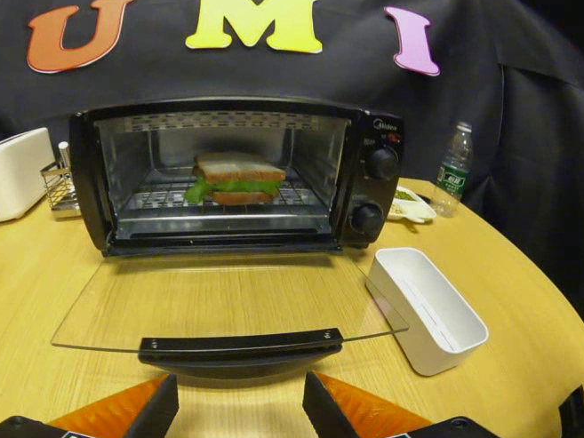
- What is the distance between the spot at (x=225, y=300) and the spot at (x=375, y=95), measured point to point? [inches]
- That's roughly 27.8 inches.
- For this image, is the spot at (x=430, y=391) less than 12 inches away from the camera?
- Yes
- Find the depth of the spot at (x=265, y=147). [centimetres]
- Depth: 47.2 centimetres.
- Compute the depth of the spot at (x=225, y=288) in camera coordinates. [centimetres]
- Depth: 27.3 centimetres.
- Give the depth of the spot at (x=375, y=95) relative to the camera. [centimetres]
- 68.6 centimetres, roughly.
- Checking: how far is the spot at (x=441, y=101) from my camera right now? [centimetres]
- I'd estimate 71.3 centimetres.
